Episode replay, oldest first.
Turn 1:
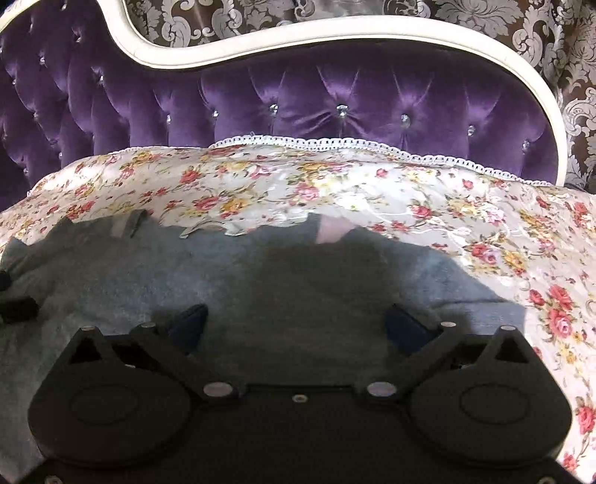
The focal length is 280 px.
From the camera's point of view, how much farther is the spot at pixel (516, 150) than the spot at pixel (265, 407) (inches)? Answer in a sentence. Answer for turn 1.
From the camera, the spot at pixel (516, 150) is more distant than the spot at pixel (265, 407) by 9.8 in.
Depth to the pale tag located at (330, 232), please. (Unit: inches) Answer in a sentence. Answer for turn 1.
Relative to the camera, the pale tag located at (330, 232) sits at a depth of 7.8 in.
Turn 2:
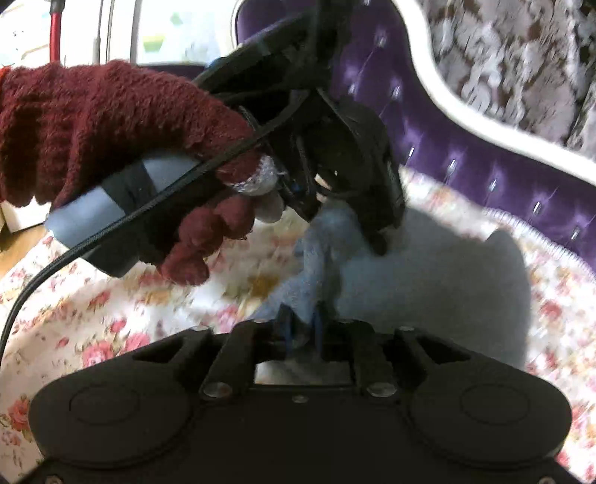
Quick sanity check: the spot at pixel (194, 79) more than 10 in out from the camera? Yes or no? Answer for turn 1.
yes
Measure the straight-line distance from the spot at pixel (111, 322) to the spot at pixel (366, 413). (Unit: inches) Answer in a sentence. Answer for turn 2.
The spot at pixel (111, 322) and the spot at pixel (366, 413) sit about 7.3 in from each other.
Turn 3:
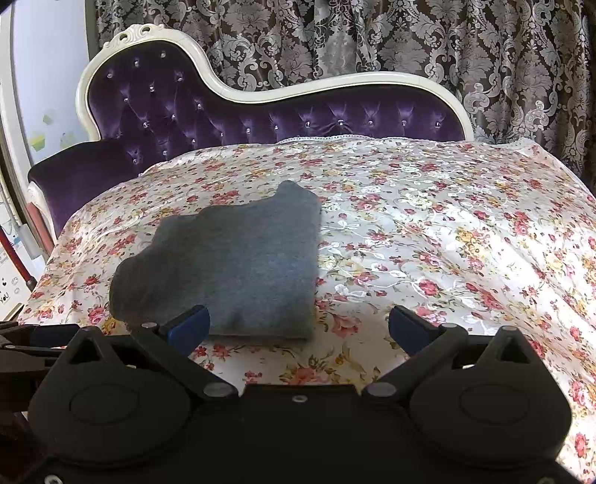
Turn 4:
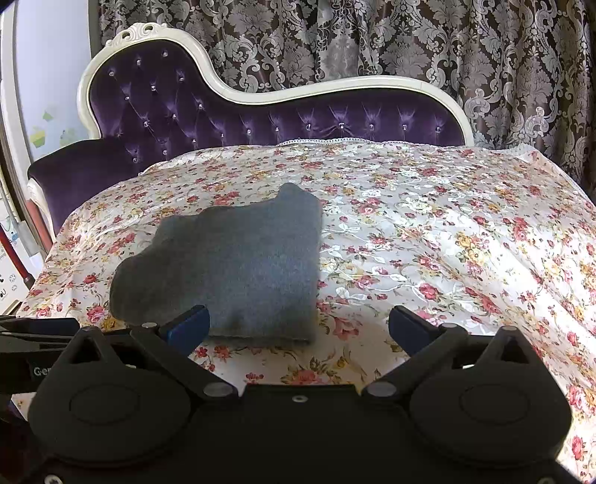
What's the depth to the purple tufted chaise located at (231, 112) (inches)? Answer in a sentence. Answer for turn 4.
Measured from the camera, the purple tufted chaise located at (231, 112) is 31.6 in away.
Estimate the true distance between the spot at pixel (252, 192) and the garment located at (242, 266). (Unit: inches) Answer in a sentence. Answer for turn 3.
The estimated distance from the garment located at (242, 266) to the spot at pixel (252, 192) is 10.7 in.
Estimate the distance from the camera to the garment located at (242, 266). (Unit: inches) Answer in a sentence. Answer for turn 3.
The garment located at (242, 266) has a depth from the camera of 9.7 in.
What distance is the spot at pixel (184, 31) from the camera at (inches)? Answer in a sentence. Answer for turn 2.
The depth of the spot at pixel (184, 31) is 20.7 in.
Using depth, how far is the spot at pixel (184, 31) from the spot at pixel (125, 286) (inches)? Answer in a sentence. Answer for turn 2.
A straight line from the spot at pixel (184, 31) to the spot at pixel (125, 286) would be 27.8 in long.
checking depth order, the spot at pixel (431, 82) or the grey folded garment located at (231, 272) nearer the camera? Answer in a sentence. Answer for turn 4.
Of the grey folded garment located at (231, 272) and the spot at pixel (431, 82), the one nearer the lens is the grey folded garment located at (231, 272).
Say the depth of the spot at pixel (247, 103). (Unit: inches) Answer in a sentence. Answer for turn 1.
Looking through the camera, the spot at pixel (247, 103) is about 14.4 in away.
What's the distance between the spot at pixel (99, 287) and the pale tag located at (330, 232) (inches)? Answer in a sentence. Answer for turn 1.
The distance of the spot at pixel (99, 287) from the pale tag located at (330, 232) is about 7.0 in.
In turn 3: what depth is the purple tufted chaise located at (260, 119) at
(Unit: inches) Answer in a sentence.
The z-distance from the camera to the purple tufted chaise located at (260, 119) is 31.5 in.
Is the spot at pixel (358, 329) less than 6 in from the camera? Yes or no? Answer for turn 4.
no
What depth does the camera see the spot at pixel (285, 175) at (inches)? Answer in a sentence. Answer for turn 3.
The spot at pixel (285, 175) appears at a camera distance of 21.4 in.
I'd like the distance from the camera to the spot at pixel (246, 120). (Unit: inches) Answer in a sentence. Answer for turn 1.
The camera is separated from the spot at pixel (246, 120) by 14.9 in.
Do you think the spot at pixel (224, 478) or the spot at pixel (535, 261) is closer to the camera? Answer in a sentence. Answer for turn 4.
Depth-wise, of the spot at pixel (224, 478) and the spot at pixel (535, 261), the nearer is the spot at pixel (224, 478).
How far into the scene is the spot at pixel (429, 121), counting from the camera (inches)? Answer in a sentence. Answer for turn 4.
Measured from the camera, the spot at pixel (429, 121) is 27.1 in away.
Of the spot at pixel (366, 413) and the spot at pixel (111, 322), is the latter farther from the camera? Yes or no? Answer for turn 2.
yes
